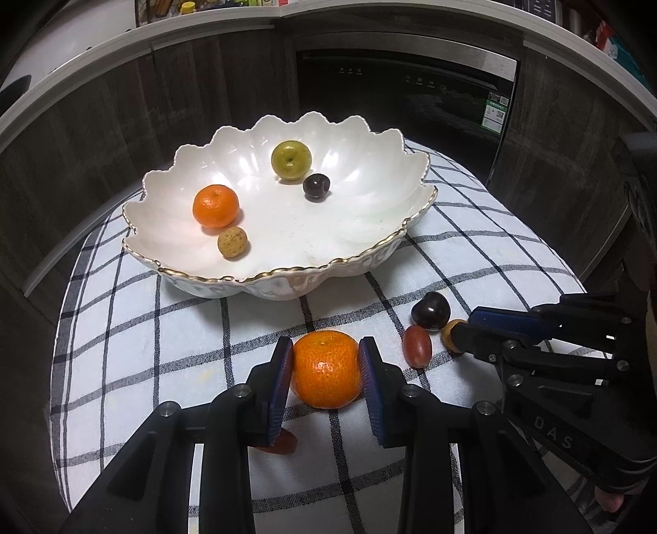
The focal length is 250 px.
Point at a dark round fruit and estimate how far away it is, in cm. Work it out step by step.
Pixel: (316, 187)
Edges: (302, 187), (329, 187)
Span in pixels = 329 - 302 = 27 px
Actual span ≈ 2.7 cm
Depth = focal length × actual span / span in pixels = 250 × 2.7 / 27 = 25.0 cm
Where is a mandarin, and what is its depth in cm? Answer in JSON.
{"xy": [327, 370], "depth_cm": 11.7}
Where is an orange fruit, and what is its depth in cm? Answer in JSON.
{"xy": [216, 206], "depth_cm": 20.9}
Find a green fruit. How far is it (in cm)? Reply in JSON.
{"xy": [290, 160], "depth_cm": 25.5}
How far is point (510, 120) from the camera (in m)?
0.312
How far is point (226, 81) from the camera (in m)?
0.475
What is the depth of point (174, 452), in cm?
5.1
